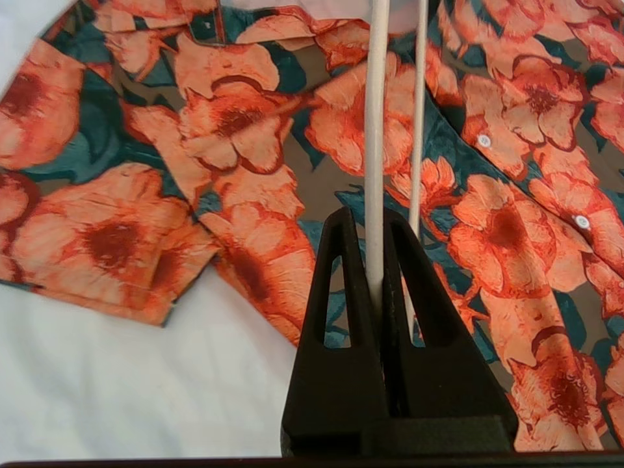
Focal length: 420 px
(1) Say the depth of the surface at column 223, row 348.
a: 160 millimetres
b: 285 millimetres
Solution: b
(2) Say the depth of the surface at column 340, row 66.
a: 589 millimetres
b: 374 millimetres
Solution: b
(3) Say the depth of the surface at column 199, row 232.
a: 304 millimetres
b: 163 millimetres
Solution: a
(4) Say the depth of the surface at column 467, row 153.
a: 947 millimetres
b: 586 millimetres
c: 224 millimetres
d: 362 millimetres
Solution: d
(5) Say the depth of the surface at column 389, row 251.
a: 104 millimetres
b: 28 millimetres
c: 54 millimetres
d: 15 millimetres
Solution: a
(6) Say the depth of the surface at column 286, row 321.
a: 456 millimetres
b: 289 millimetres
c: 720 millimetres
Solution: b
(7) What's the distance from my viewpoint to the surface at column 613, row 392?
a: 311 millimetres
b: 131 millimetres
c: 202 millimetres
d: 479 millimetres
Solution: a
